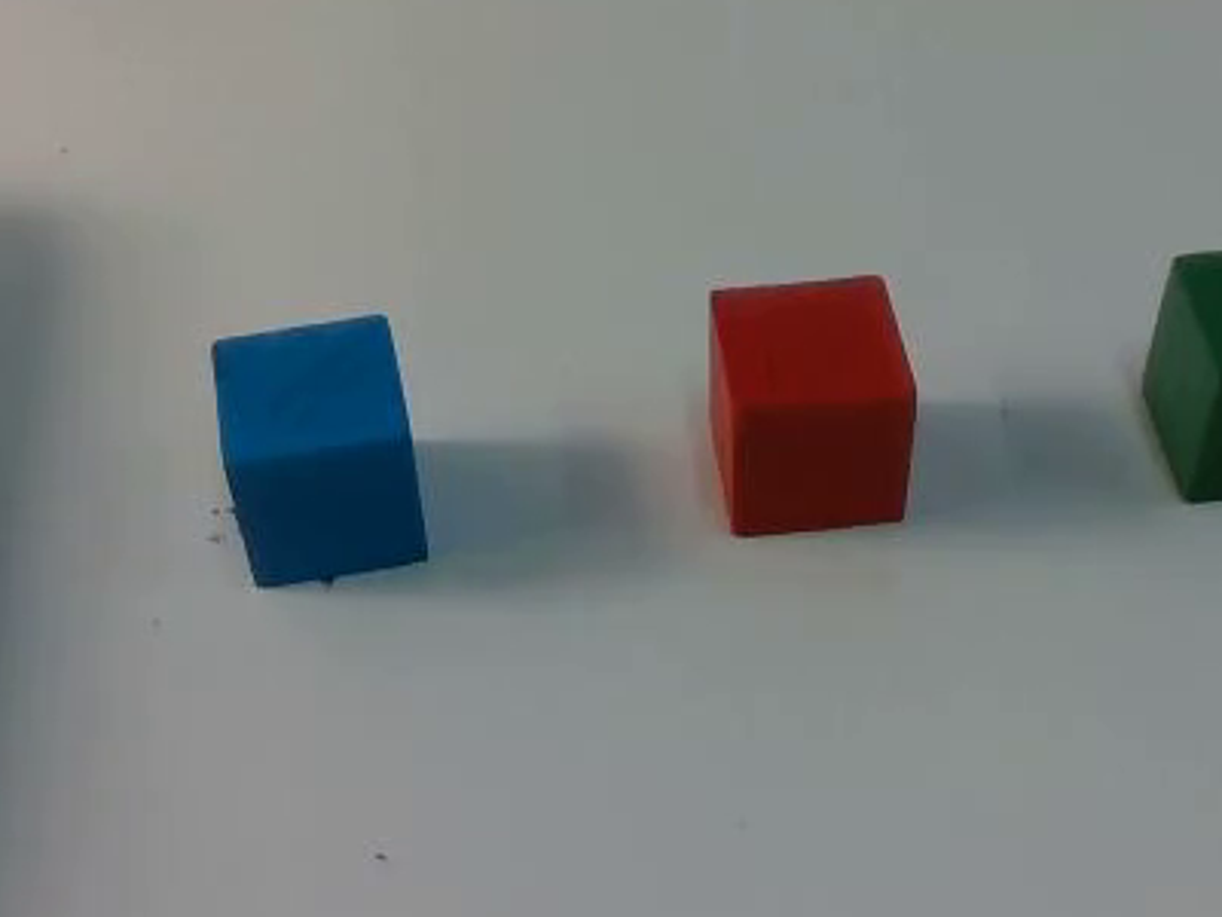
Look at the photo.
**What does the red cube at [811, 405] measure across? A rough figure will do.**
6 cm

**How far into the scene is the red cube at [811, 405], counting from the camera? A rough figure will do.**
49 cm

